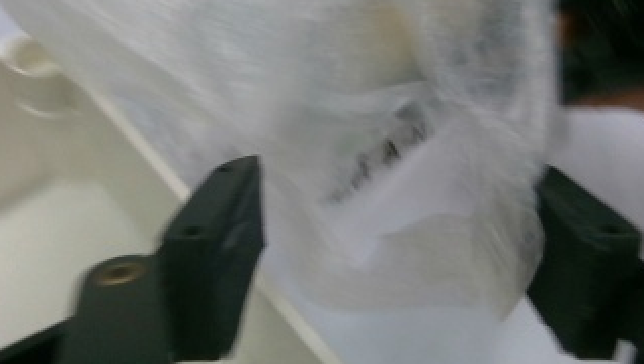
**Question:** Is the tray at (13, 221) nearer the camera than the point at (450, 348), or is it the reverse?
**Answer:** the tray at (13, 221)

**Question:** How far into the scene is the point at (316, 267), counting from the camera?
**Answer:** 221 mm

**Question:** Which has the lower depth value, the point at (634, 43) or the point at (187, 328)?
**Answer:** the point at (187, 328)

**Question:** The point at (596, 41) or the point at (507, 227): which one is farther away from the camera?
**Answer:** the point at (596, 41)

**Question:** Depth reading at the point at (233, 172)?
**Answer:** 91 mm

